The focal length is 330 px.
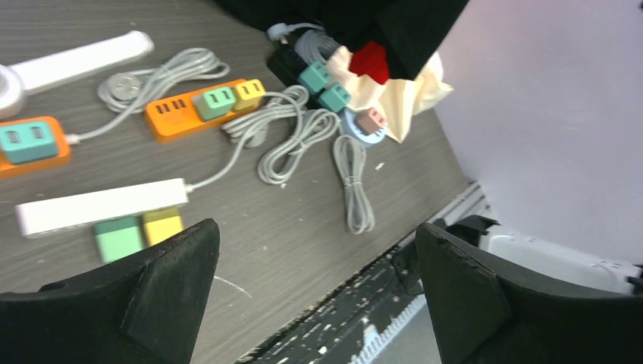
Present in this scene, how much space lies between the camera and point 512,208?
841mm

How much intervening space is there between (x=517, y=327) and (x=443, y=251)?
4.1 cm

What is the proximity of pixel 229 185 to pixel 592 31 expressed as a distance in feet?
2.357

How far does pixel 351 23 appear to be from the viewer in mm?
454

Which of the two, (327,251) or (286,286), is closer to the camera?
(286,286)

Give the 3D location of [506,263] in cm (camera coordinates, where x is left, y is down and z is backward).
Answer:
(-5.2, 2.2, -9.2)

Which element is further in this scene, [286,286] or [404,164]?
[404,164]

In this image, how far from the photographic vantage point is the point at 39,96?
38.1 centimetres

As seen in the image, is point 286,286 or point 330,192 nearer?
point 286,286

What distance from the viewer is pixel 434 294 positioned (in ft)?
0.390

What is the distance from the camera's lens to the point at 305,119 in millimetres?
569

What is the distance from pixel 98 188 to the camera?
0.394m

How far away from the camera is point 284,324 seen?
0.483 meters

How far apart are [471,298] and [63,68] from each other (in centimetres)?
49.3

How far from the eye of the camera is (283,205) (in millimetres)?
532

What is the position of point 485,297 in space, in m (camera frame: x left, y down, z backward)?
(-0.042, 0.029, -0.083)

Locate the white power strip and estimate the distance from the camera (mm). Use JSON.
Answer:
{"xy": [98, 206], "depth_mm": 350}

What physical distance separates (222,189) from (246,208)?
45mm
